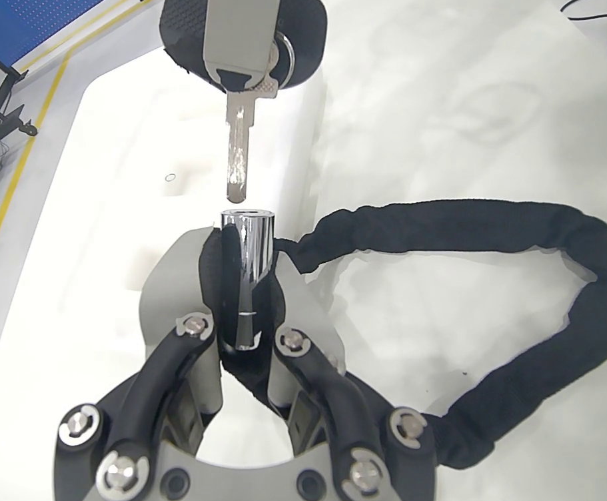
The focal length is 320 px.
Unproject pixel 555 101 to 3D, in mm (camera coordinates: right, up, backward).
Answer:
(189, 112, -263)

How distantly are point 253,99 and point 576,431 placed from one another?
21.5 cm

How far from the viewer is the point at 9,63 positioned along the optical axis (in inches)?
98.47

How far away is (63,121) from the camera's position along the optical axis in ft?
6.079

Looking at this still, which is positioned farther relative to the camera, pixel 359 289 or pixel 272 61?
pixel 359 289

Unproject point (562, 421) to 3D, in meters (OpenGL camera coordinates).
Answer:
(0.130, -0.085, -0.169)

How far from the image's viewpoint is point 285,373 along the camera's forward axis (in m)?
0.083

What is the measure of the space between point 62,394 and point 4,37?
378.1 centimetres

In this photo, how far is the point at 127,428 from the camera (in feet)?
0.194

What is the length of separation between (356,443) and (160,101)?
0.384 metres

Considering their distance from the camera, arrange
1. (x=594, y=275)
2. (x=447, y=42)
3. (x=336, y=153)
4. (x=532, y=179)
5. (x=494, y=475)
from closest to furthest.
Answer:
1. (x=494, y=475)
2. (x=594, y=275)
3. (x=532, y=179)
4. (x=336, y=153)
5. (x=447, y=42)

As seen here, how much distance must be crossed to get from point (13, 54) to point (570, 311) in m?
4.047

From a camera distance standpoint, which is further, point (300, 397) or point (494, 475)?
point (494, 475)

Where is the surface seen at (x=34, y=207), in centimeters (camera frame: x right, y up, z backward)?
(-146.6, 24.6, -151.0)

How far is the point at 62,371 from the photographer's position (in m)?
0.246

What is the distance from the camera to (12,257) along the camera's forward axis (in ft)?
4.474

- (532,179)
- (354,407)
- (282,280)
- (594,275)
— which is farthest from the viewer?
(532,179)

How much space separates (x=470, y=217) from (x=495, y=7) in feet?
0.838

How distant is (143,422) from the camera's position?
0.061 m

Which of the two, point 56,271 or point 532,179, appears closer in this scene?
point 532,179

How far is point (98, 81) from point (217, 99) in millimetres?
335

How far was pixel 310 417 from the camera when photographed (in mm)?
77

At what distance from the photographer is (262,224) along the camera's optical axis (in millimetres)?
111
